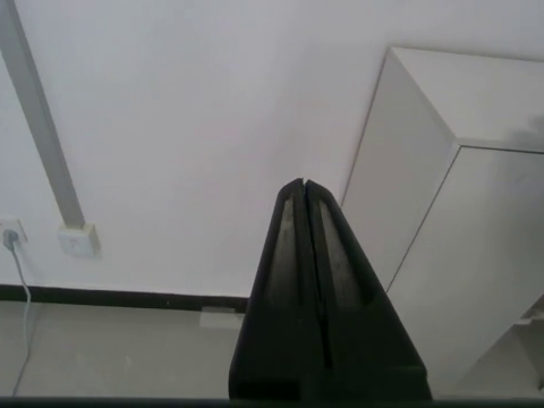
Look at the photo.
Operator: Report the point-to-point distance between point (512, 41) and the cabinet seen at (457, 125). Round it.
Robot: Measured point to point, point (512, 41) and the cabinet seen at (457, 125) are 14 inches apart.
Operator: Distance of point (134, 282) from the lens? Round it.
Robot: Relative to the camera, point (134, 282) sits at a depth of 43 inches.
Operator: In the actual world, point (81, 166) is how far from point (134, 282)? Round it.
Robot: The vector from point (81, 166) to point (134, 282) has a length of 16 inches.
